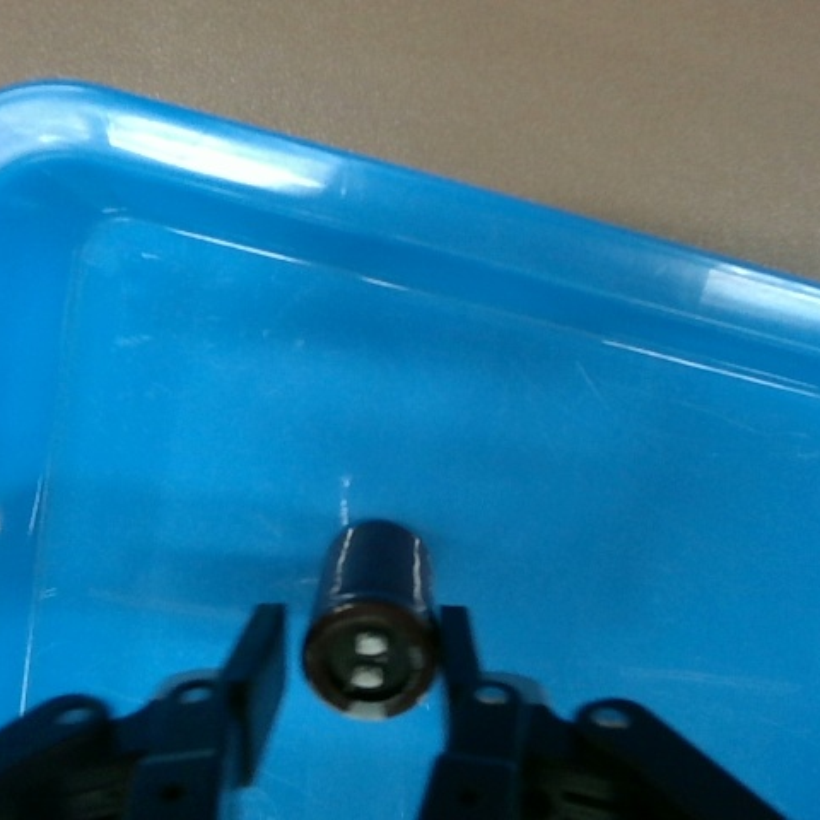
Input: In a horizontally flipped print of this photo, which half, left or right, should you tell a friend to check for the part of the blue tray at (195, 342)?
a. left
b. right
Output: b
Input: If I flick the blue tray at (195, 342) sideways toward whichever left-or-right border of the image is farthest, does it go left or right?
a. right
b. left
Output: a
